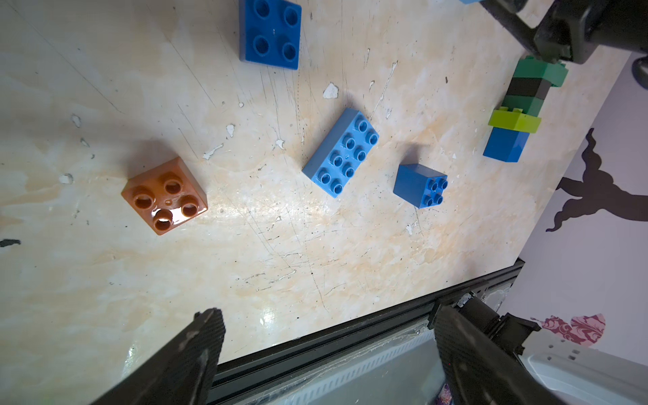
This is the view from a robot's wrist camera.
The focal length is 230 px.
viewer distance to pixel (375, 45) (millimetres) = 181
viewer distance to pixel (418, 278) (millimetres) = 370
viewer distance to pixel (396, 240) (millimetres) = 298
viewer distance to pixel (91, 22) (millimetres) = 106
